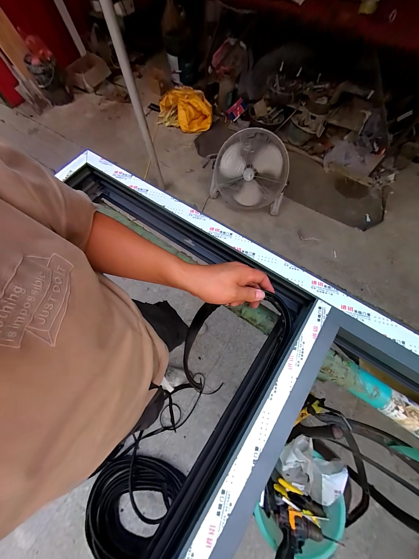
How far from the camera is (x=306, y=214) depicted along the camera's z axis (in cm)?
165.5

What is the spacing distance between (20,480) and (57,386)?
3.54 inches

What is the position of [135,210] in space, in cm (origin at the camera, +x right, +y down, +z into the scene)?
(-19.0, -17.8, 51.7)

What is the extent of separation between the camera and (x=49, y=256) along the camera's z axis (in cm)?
20.2

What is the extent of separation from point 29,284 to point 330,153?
239.9 cm

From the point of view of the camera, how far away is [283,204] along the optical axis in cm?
172.8

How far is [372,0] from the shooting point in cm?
140.9

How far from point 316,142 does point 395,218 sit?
1008 millimetres

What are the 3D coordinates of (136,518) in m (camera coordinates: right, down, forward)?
(-0.385, 1.254, 1.053)

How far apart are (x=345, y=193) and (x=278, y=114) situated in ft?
3.139

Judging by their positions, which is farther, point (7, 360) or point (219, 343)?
point (219, 343)

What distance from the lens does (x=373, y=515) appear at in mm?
1095

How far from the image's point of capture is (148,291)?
1.548 m

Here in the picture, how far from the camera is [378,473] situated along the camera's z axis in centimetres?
115.8

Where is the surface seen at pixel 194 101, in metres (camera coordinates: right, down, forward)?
(-0.126, -1.538, 1.731)

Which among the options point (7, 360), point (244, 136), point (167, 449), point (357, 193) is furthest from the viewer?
point (357, 193)

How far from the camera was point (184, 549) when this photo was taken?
237 millimetres

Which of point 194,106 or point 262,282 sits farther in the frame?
point 194,106

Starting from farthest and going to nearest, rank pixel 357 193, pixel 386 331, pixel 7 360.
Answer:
pixel 357 193
pixel 386 331
pixel 7 360

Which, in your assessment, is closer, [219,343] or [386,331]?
[386,331]

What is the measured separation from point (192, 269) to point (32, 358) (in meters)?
0.221

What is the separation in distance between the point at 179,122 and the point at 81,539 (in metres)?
2.970

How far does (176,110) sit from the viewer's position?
6.102ft
